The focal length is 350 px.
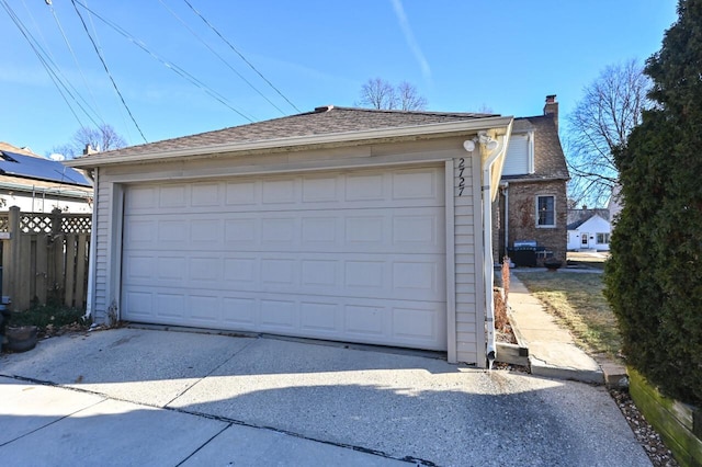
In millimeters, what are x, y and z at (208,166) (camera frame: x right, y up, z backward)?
(-1987, 944, -4965)

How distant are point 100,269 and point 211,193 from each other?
216cm

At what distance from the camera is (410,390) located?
10.5 feet

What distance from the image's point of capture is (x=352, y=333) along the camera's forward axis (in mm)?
4363

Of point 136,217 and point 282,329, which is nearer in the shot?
point 282,329

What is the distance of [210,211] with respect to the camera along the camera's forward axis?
201 inches

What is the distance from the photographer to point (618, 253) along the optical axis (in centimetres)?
267

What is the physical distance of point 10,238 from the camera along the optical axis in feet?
17.9

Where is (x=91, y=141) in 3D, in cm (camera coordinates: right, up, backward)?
(-1755, 620, -2402)

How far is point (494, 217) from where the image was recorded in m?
14.0

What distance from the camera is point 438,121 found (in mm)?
4055

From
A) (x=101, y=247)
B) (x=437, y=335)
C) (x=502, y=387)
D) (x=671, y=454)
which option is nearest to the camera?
(x=671, y=454)

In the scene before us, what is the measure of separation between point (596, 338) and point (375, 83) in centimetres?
2033

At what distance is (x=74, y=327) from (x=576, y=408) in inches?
251

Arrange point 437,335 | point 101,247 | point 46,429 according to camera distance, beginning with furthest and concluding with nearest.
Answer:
point 101,247, point 437,335, point 46,429

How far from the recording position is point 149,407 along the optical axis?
300 centimetres

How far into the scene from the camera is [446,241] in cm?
391

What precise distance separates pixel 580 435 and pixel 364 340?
2.32 meters

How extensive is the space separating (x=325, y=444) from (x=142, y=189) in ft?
15.8

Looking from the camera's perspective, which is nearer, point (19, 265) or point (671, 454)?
point (671, 454)

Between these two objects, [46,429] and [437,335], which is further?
[437,335]

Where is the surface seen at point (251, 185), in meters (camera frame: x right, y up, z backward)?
(-1.37, 0.66, -4.90)

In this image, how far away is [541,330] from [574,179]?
22.1m
